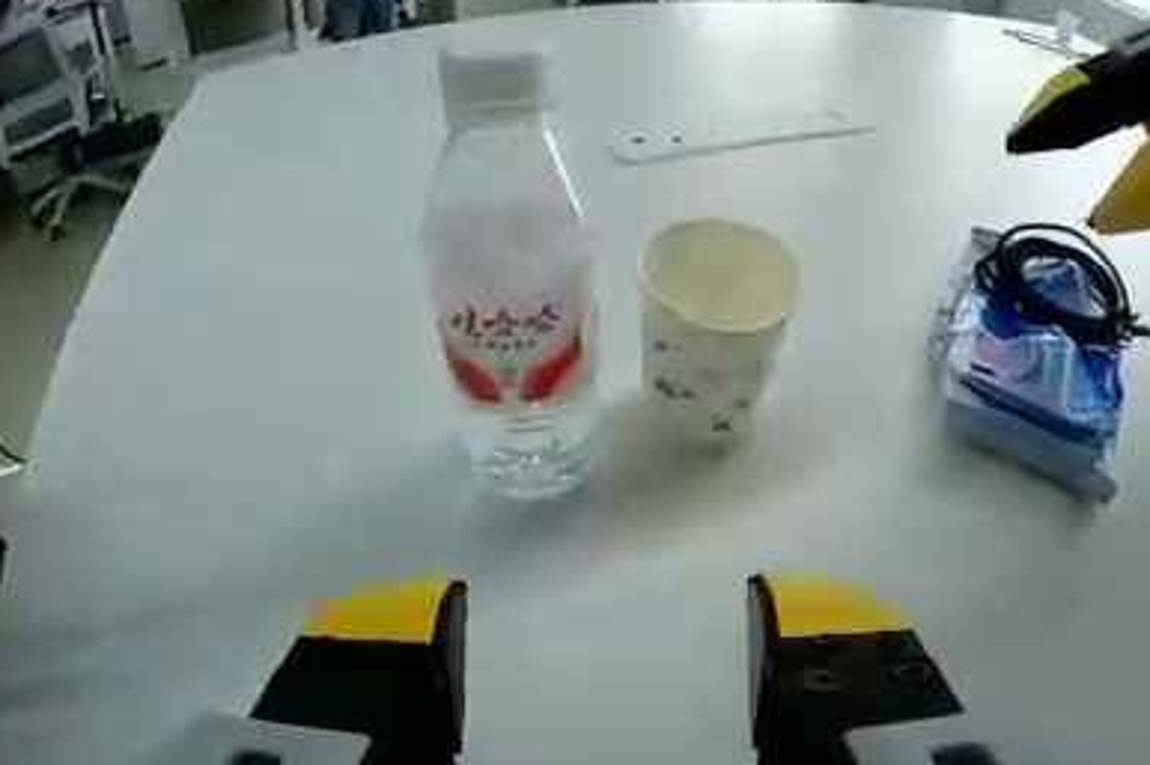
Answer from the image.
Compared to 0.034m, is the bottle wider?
yes
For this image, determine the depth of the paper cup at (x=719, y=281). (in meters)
roughly 0.270m
